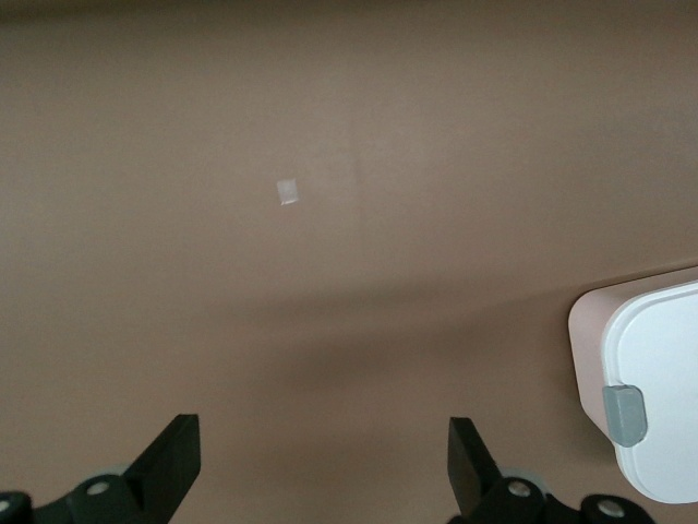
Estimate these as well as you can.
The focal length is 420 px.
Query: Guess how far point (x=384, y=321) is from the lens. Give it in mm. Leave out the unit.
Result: 585
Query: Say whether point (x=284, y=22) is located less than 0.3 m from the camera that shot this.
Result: no
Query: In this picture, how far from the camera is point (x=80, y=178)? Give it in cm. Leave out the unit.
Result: 56.4
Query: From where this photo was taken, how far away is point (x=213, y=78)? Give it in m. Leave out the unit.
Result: 0.544
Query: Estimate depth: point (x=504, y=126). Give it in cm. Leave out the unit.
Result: 54.6
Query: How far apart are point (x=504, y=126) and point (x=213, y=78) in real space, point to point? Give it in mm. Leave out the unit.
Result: 383
